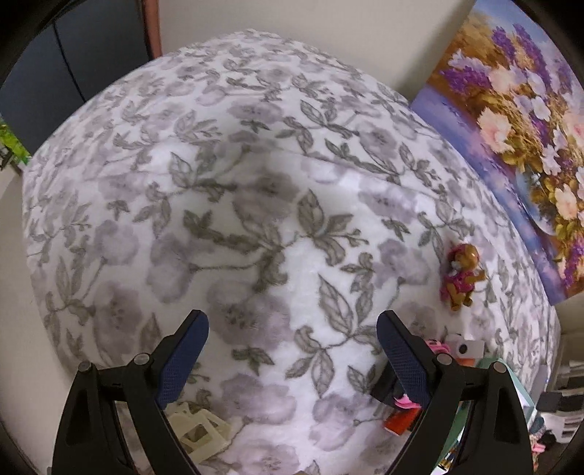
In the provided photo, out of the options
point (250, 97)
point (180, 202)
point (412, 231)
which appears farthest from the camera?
point (250, 97)

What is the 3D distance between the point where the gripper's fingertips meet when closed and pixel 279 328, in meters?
0.061

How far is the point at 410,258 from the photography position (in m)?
0.220

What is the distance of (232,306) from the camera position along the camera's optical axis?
0.600ft

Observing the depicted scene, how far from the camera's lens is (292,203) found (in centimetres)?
21.9

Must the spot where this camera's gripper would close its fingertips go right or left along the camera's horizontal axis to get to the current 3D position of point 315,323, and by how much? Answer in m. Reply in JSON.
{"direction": "right", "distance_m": 0.022}

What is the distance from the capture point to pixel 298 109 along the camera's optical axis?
0.884ft

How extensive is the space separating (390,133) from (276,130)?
0.172 m

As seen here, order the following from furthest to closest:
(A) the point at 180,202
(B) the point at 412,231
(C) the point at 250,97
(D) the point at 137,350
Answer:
(C) the point at 250,97 → (B) the point at 412,231 → (A) the point at 180,202 → (D) the point at 137,350

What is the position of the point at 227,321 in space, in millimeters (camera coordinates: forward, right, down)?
(178, -53, 59)

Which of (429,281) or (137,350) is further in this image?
(429,281)

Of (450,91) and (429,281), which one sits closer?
(429,281)

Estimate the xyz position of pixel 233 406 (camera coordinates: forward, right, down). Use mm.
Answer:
(155, -50, 133)

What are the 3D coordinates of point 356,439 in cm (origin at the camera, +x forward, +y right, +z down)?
(15.5, 6.4, 18.4)

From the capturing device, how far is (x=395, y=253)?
0.220 m

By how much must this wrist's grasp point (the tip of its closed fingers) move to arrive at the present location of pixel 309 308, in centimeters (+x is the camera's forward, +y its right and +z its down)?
(6.1, 1.7, 1.5)

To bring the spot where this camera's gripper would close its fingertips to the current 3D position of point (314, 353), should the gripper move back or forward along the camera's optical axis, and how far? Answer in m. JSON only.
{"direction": "forward", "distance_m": 0.049}

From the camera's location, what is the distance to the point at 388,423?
0.154m

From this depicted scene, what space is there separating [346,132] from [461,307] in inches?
10.68

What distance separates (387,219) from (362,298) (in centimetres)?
9.5

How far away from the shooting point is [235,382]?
0.163m

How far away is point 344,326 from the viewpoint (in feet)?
0.624

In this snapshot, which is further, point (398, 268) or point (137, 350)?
point (398, 268)

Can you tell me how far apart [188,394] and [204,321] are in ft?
0.362

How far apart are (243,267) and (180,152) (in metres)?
0.157

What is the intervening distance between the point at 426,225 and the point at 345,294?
14.0cm

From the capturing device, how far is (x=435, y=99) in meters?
0.275
